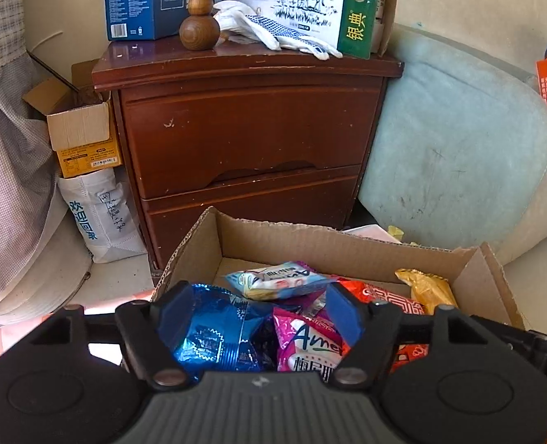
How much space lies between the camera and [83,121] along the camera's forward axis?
43.8 centimetres

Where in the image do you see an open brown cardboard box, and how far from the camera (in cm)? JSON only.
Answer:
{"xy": [346, 245], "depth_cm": 29.3}

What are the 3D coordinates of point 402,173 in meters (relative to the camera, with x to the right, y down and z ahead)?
(0.236, -0.088, 0.522)

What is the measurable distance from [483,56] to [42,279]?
164.6 centimetres

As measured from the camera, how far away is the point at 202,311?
0.185m

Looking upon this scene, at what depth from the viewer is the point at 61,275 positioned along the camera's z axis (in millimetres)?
565

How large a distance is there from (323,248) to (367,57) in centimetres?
29.0

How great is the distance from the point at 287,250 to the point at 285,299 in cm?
8.7

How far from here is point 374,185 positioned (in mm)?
605

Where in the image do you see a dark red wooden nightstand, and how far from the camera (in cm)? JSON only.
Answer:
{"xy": [247, 136], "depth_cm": 45.5}

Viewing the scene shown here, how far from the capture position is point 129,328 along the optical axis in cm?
7.7

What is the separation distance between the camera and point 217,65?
1.144 ft

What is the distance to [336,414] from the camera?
0.049 m

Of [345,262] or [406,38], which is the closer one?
[345,262]

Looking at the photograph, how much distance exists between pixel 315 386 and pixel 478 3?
1398 mm

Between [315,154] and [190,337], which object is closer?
[190,337]

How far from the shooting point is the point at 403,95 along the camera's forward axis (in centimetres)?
47.0

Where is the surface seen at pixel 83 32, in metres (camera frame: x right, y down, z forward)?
(-0.454, -0.458, 0.529)
